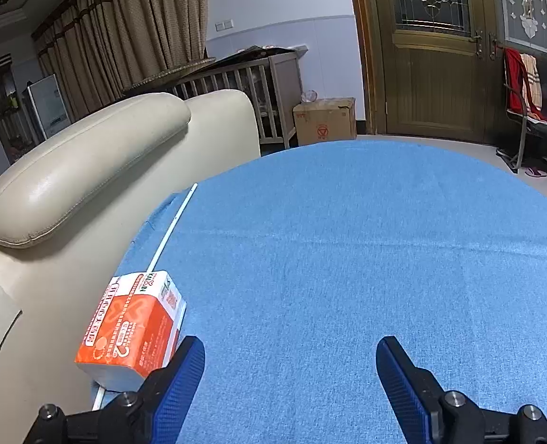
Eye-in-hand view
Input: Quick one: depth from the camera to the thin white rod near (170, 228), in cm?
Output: It's 52.3 centimeters away.
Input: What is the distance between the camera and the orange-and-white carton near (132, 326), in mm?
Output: Looks like 252 millimeters.
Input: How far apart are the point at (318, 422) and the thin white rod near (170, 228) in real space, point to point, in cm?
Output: Roughly 42.3 centimeters.
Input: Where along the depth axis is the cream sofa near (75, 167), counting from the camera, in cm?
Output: Around 37.4 centimeters.
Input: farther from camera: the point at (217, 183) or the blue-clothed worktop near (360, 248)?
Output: The point at (217, 183), I'd say.
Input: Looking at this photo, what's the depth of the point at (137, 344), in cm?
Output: About 23.7 centimeters from the camera.
